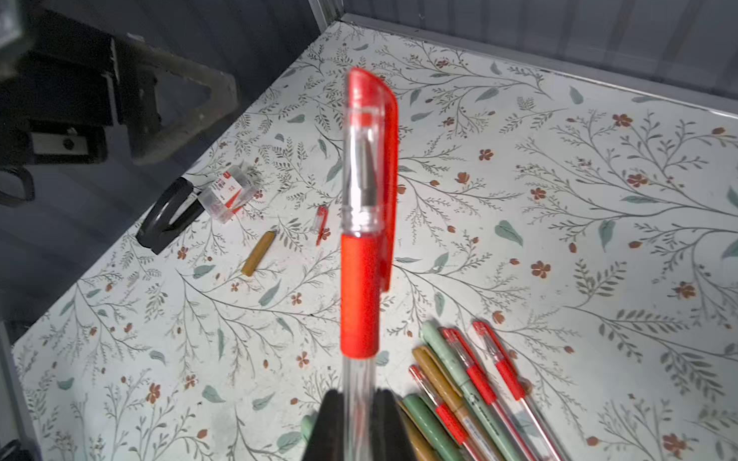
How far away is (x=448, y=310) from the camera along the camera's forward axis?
1.086 ft

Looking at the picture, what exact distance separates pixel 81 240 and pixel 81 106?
0.463 meters

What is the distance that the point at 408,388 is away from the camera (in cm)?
30.9

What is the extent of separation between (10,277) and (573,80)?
2.644 ft

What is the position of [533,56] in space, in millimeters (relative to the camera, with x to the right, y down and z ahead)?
(227, -224, 461)

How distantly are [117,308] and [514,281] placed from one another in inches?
19.22

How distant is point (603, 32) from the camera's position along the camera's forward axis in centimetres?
40.5

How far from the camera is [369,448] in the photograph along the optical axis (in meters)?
0.080

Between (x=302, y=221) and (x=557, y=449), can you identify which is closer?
(x=557, y=449)

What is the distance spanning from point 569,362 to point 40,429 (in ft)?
1.861

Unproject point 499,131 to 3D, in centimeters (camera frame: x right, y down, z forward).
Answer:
(15.8, -11.3, 40.9)

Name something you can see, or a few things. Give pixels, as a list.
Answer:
- clear-barrelled pen (360, 237)

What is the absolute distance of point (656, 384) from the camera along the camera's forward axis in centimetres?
26.5

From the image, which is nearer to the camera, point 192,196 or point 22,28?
point 22,28

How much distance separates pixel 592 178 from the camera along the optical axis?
1.155ft

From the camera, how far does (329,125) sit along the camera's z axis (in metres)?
0.497

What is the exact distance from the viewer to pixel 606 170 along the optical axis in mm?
352

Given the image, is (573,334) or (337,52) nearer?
(573,334)
